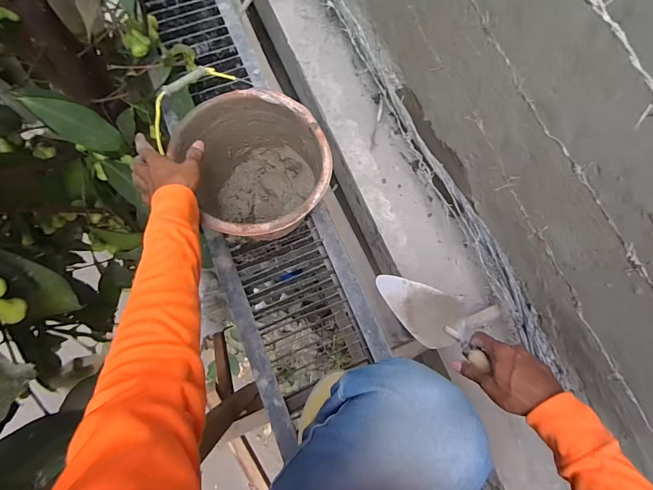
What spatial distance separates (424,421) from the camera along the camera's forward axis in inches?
10.91

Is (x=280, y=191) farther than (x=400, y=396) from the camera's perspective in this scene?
Yes

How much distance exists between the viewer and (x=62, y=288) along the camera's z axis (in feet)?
1.769

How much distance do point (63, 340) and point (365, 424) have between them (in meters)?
0.836

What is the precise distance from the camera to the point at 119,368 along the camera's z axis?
13.86 inches

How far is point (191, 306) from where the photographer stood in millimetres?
430

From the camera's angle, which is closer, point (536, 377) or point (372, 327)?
point (536, 377)

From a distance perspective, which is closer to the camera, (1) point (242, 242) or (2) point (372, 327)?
(2) point (372, 327)

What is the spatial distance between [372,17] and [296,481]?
1.016 metres

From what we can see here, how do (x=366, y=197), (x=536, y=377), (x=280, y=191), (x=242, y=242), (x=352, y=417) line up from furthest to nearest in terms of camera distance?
(x=366, y=197), (x=242, y=242), (x=280, y=191), (x=536, y=377), (x=352, y=417)

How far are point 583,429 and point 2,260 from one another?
71.6 cm

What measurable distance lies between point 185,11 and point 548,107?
0.942 meters

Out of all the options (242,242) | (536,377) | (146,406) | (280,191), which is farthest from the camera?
(242,242)

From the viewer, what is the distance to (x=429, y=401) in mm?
290

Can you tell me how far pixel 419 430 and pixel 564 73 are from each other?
0.504 metres

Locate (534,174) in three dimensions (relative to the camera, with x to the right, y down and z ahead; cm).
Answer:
(36.0, -12.1, 62.7)

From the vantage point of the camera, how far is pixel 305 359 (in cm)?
77.2

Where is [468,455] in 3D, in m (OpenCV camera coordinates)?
(0.104, 0.155, 0.267)

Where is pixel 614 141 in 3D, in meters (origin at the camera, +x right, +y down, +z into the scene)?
(0.373, -0.134, 0.470)

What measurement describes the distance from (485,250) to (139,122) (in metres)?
0.815

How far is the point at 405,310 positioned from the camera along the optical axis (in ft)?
2.022

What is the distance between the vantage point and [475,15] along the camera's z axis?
519mm

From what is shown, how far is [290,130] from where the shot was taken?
2.295 ft
